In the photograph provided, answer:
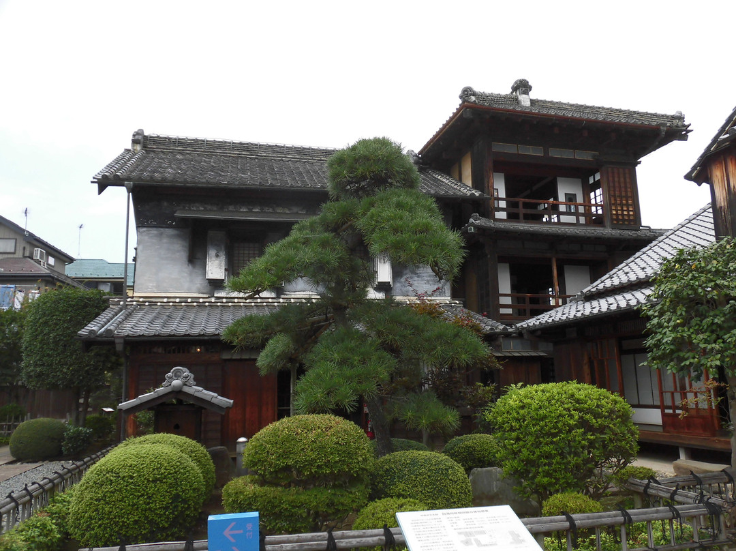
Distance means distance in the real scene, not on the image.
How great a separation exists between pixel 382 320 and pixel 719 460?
28.2 feet

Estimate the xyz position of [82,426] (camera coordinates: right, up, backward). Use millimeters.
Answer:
(-8685, -4597, -15891)

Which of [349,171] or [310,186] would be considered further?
[310,186]

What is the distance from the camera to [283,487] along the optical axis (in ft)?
20.4

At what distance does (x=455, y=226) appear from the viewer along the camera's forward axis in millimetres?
16906

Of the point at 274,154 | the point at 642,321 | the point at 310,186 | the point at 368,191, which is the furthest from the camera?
the point at 274,154

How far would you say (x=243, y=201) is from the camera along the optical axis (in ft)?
47.9

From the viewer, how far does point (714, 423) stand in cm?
1066

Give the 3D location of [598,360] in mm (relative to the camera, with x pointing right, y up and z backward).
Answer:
(6192, -2278, -14008)

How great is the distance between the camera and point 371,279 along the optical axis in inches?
330

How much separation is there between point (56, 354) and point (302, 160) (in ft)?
31.4

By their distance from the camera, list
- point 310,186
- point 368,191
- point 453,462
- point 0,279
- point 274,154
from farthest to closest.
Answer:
point 0,279
point 274,154
point 310,186
point 368,191
point 453,462

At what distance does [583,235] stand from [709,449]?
7.43 metres

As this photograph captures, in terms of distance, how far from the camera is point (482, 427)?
1133cm

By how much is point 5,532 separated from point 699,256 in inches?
346

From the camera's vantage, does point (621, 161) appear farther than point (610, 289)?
Yes

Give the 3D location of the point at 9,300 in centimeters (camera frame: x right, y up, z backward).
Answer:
(-1842, -128, -2684)

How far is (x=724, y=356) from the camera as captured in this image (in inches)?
231

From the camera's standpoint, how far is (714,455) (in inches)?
437

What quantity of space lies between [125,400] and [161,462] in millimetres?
6412

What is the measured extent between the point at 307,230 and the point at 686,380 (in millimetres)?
9867

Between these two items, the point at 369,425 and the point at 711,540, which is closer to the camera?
the point at 711,540

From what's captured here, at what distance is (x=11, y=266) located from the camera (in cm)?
2889
